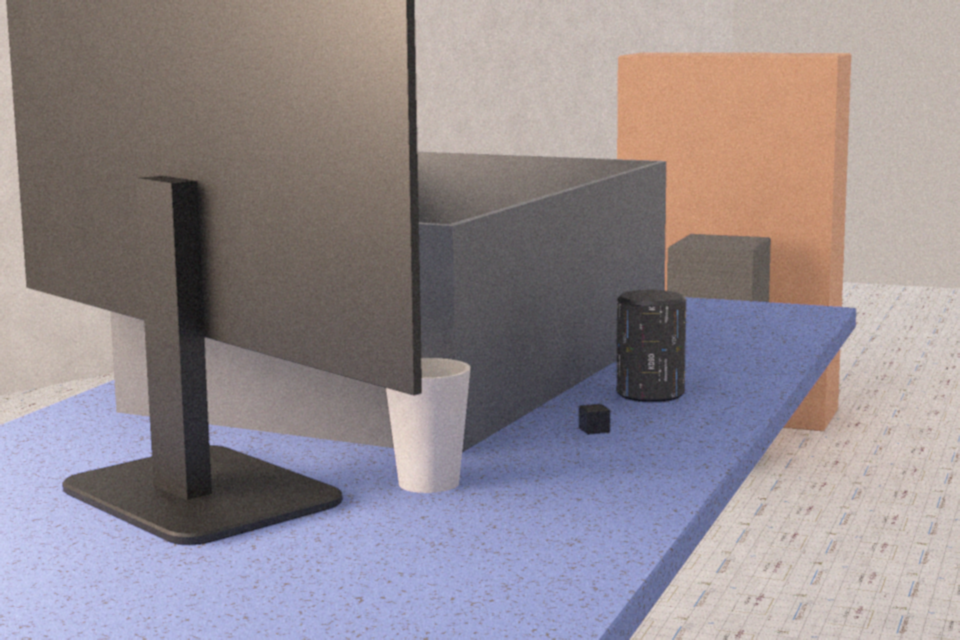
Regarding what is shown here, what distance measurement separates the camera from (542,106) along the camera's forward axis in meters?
5.905

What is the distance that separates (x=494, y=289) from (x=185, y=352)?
347 mm

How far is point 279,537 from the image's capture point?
127.1cm

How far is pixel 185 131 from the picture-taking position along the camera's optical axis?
1.302m

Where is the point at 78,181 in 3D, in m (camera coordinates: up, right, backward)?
(0.128, -0.370, -1.450)

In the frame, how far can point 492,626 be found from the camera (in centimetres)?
108.8

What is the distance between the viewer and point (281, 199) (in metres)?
1.214

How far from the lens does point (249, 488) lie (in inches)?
53.74

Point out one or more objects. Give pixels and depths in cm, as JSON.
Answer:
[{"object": "cube", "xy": [594, 419], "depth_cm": 155.2}, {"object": "monitor", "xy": [223, 216], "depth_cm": 127.8}]

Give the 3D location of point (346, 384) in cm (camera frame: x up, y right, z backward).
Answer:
(-6.3, -13.0, -152.6)

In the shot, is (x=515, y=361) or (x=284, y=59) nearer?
(x=284, y=59)

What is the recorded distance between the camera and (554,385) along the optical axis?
1.695 m

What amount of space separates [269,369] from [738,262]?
2158mm

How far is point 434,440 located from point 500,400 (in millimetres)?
214

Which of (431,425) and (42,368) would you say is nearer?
(431,425)

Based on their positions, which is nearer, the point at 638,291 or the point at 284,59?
the point at 284,59

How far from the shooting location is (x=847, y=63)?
13.020 feet

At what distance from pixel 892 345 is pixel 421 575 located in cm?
401.8
